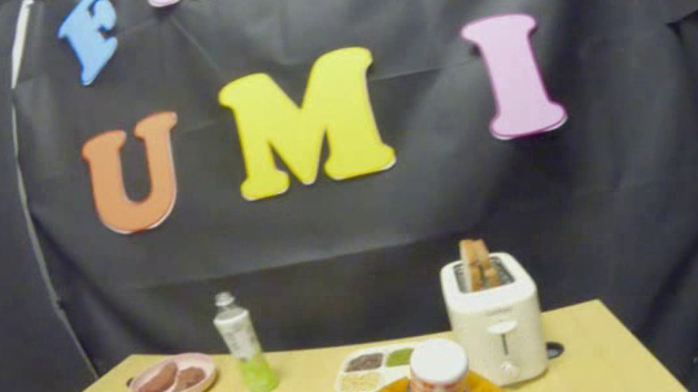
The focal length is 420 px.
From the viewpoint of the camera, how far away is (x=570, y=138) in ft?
2.504

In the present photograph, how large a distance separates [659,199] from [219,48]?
1.036m

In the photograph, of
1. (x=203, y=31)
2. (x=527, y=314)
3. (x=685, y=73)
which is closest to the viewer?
(x=527, y=314)

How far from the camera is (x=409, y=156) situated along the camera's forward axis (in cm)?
83.1

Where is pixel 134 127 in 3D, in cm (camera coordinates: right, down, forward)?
(-54.2, -19.3, 92.4)

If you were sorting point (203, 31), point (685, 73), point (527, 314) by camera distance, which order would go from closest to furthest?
point (527, 314), point (685, 73), point (203, 31)

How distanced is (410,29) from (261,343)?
2.835 ft

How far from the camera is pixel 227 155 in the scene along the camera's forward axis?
892 mm

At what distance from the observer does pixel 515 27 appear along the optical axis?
2.479 feet

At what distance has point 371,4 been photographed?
0.807m

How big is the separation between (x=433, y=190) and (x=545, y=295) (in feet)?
1.169

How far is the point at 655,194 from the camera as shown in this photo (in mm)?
698

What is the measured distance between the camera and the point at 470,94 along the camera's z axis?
79.3cm

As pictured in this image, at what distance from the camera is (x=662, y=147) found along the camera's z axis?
0.681 metres

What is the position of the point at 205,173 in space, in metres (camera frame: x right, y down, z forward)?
(-0.326, -0.060, 0.903)

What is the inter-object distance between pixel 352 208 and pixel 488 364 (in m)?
0.460

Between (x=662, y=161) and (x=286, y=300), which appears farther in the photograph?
(x=286, y=300)

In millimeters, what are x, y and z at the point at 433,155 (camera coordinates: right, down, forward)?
(167, -94, 819)

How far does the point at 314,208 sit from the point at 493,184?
1.213 ft

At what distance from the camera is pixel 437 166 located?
817mm

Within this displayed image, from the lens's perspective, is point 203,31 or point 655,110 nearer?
point 655,110

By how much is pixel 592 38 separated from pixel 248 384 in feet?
3.434

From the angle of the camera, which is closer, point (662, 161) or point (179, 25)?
point (662, 161)
